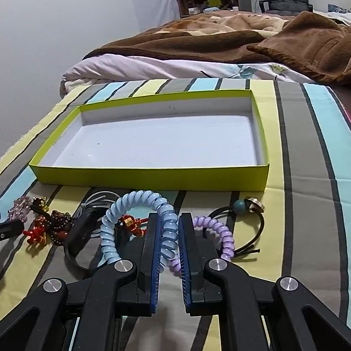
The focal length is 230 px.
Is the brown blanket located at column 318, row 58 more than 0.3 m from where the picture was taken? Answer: Yes.
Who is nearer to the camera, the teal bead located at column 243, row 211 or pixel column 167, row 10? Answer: The teal bead located at column 243, row 211.
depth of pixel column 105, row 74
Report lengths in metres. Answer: 0.677 m.
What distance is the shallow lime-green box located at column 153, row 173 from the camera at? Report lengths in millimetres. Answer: 213 mm.
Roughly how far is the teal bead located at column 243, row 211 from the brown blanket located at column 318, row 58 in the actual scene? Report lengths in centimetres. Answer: 54.1 cm.
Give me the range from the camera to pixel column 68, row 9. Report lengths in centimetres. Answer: 110.2 cm.
